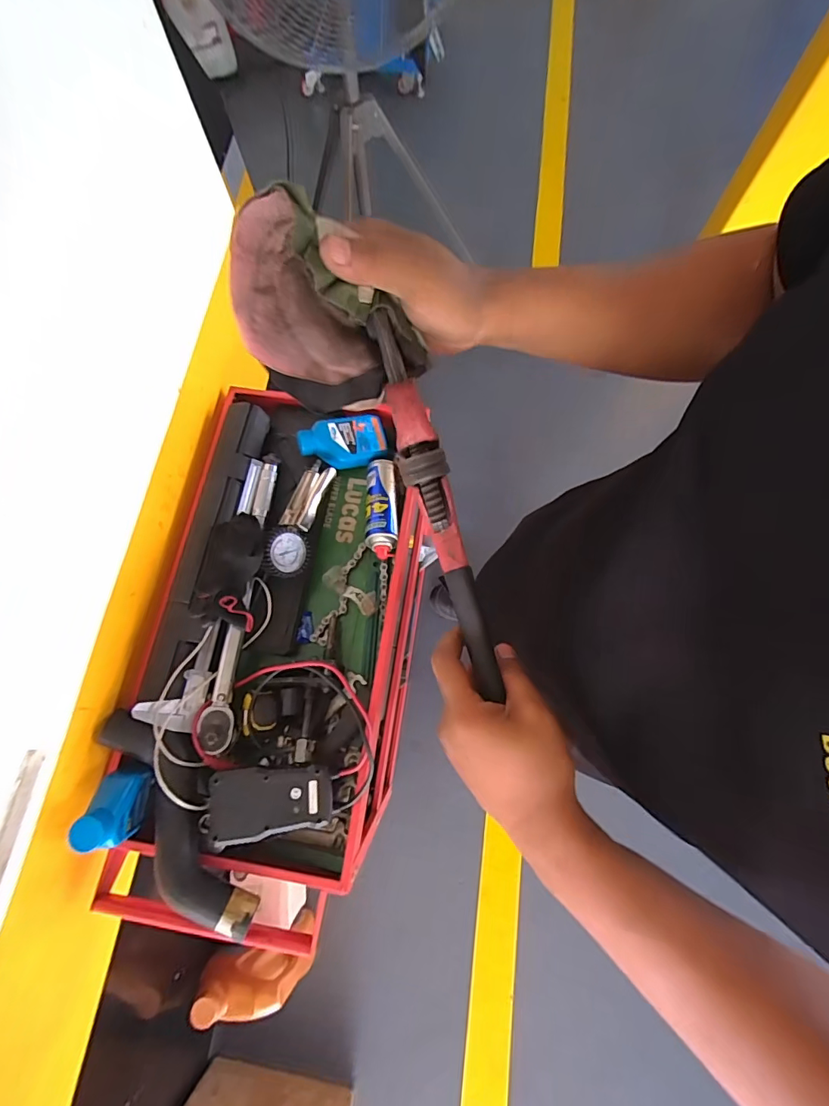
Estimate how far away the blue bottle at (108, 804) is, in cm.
58.3
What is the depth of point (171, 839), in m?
0.559
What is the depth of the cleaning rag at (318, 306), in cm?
28.6
